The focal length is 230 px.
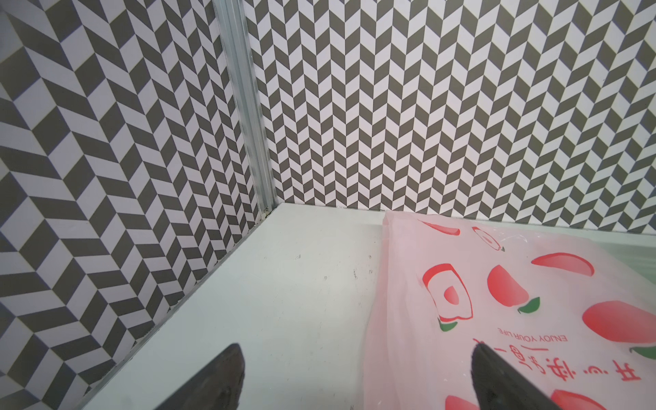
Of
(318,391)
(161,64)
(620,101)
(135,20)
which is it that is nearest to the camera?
(318,391)

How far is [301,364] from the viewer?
0.221 metres

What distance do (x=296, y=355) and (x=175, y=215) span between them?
0.827 feet

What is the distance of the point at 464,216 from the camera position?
0.493 meters

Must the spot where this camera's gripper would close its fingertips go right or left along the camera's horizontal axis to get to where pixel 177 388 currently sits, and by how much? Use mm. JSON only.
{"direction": "left", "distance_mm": 155}

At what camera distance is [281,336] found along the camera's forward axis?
0.805 ft

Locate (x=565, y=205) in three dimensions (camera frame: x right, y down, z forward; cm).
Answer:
(41.2, -3.7, 44.7)

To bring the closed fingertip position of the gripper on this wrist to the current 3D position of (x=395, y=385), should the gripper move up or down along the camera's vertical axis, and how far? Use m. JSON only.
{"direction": "down", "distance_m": 0.084}

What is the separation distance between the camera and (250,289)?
1.003ft

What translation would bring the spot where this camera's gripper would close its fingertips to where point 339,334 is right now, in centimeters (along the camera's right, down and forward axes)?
(-1.4, 6.0, 15.5)

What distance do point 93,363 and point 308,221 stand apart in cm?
31.6

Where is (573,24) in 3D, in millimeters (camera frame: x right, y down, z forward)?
(317, -273, 333)

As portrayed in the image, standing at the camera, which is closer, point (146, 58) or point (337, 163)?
point (146, 58)

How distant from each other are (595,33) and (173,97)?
0.595m

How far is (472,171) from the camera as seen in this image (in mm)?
451

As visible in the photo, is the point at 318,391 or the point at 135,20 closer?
the point at 318,391

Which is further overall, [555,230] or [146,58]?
[555,230]

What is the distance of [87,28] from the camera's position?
0.218 metres

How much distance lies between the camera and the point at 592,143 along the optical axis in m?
0.394

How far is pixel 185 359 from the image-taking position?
0.228m

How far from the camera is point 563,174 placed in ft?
1.394

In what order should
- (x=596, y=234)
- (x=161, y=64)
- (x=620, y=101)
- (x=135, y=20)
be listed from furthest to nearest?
(x=596, y=234)
(x=620, y=101)
(x=161, y=64)
(x=135, y=20)

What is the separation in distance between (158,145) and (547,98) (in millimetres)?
579

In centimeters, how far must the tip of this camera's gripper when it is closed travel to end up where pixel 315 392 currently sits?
14.2

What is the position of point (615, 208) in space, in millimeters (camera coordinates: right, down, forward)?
(493, -31, 433)

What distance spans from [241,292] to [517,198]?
0.516 m

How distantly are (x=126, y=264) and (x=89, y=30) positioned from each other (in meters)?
0.221
